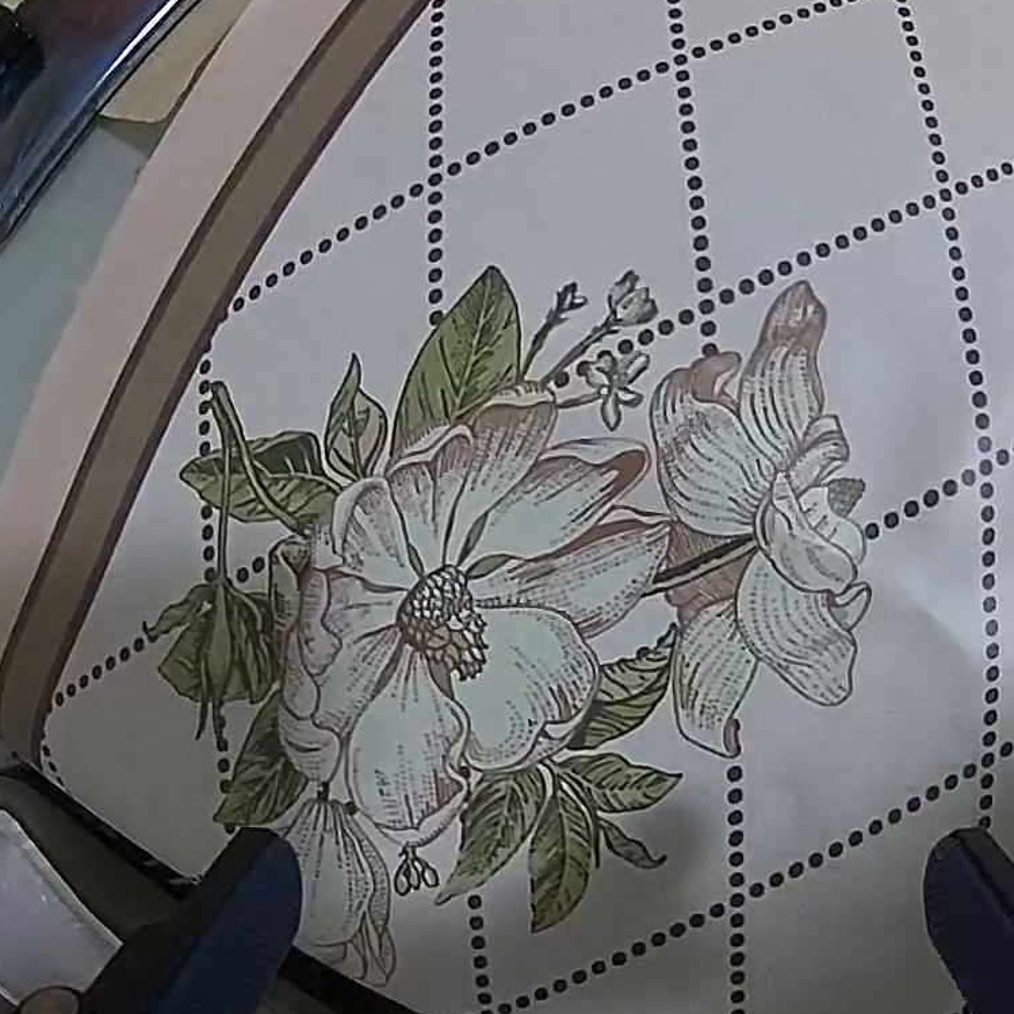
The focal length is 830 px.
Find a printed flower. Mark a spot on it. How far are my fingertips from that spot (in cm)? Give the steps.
Where the fingertips would meet: at (606, 814), depth ≈ 13.1 cm
Printed flower: at (749, 446), depth ≈ 16.4 cm
Ahead = object depth - fingertip depth = 16.4 - 13.1 = 3.3 cm
Right of the fingertips ≈ 2.9 cm
Down from the fingertips ≈ -6.5 cm
Total distance = √(ahead² + right² + down²) = √(3.3² + 2.9² + (-6.5)²) = 7.8 cm
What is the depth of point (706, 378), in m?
0.16
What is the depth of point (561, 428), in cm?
16.6
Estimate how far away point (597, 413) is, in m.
0.17
